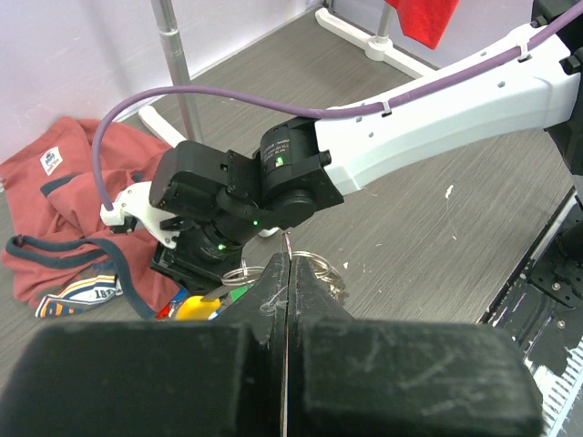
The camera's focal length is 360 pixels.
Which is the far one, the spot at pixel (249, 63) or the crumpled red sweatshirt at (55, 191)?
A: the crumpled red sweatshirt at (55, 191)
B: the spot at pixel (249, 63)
B
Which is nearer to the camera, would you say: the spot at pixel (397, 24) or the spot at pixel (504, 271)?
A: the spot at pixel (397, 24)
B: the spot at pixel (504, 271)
B
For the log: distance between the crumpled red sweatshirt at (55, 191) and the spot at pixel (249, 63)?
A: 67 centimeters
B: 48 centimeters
B
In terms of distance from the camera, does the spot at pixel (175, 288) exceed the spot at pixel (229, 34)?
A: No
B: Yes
A
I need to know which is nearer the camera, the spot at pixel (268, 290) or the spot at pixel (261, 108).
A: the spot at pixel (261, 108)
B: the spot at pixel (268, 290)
B
